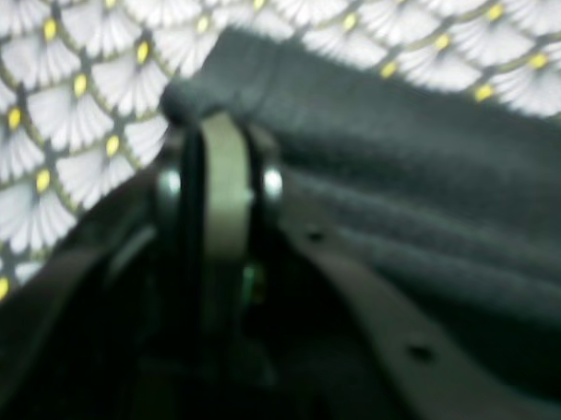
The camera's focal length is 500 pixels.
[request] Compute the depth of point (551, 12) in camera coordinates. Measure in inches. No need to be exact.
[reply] 9 inches.
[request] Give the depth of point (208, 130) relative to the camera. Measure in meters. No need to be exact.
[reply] 0.11 meters.
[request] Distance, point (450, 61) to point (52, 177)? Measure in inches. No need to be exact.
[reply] 6 inches.
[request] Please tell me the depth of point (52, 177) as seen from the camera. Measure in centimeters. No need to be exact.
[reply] 17 centimeters.
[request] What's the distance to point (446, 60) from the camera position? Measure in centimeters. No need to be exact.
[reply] 21 centimeters.
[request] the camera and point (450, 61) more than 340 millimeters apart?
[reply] No.
